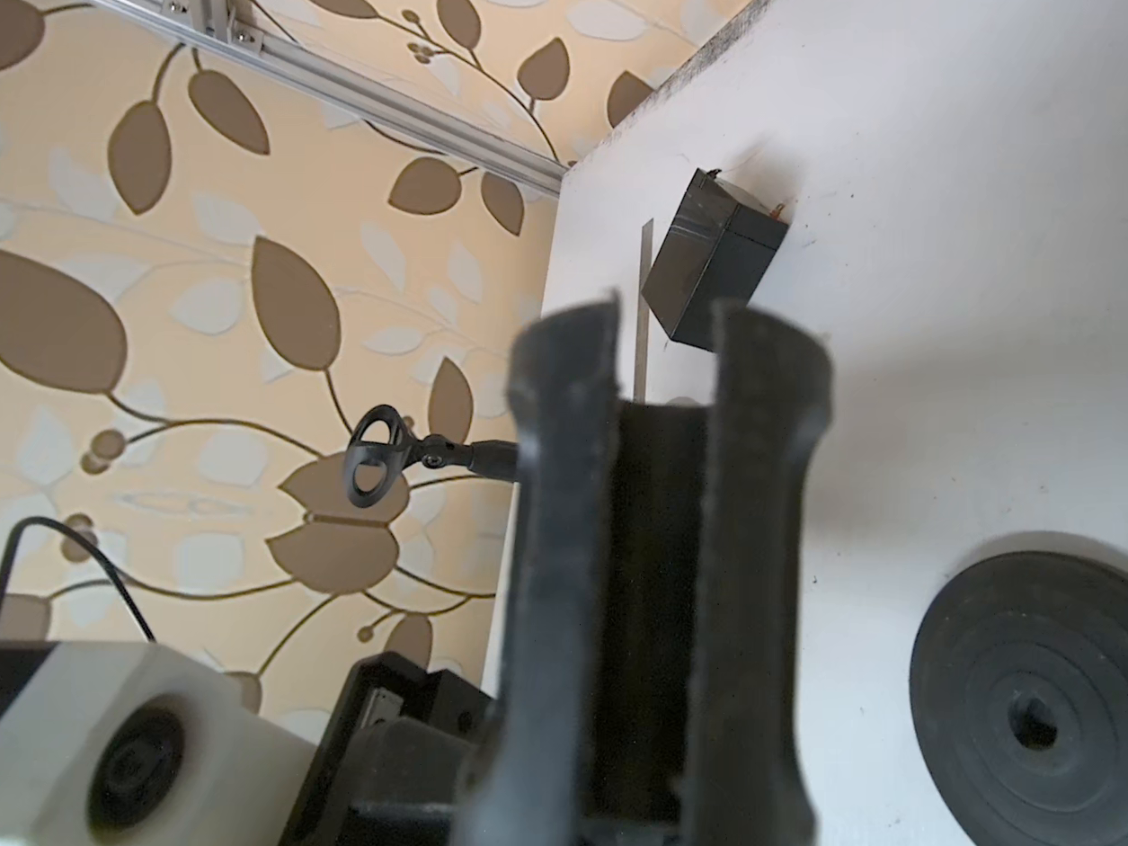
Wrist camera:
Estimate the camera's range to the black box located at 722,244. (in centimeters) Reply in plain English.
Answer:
The black box located at 722,244 appears at a camera distance of 39.7 cm.
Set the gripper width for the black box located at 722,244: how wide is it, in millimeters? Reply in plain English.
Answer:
The black box located at 722,244 has a width of 76 mm.
